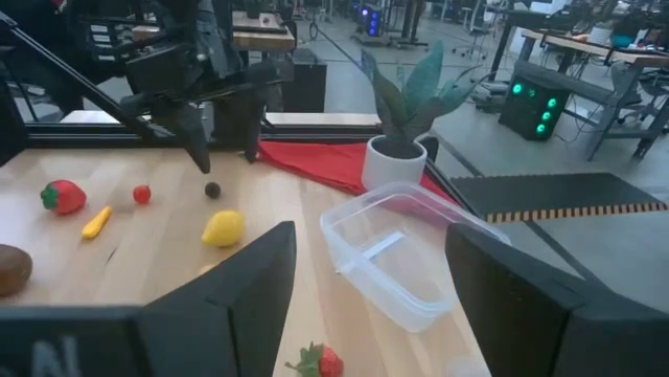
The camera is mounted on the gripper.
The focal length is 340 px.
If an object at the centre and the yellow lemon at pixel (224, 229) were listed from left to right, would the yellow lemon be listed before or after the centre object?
before

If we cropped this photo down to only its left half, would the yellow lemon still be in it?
yes

